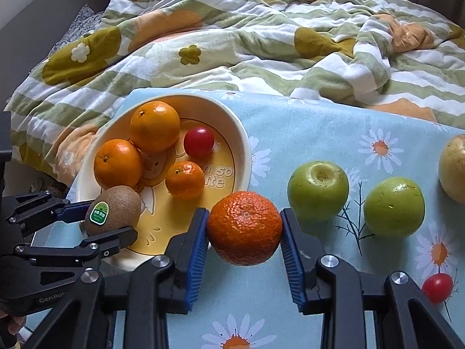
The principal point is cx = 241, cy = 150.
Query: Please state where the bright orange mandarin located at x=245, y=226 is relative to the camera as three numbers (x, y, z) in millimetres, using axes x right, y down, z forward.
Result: (1, 31, 101)
